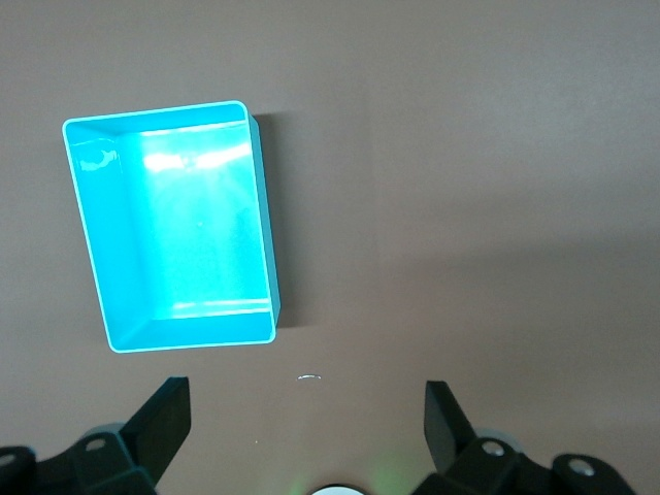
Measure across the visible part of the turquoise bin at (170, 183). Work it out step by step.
Actual size ≈ 32.3 cm
Edges: (158, 110), (187, 346)
Apparent size = √((187 − 158)² + (346 − 110)²) = 238 px
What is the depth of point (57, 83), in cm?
59.1
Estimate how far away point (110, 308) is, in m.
0.570
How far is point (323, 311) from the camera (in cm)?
64.7
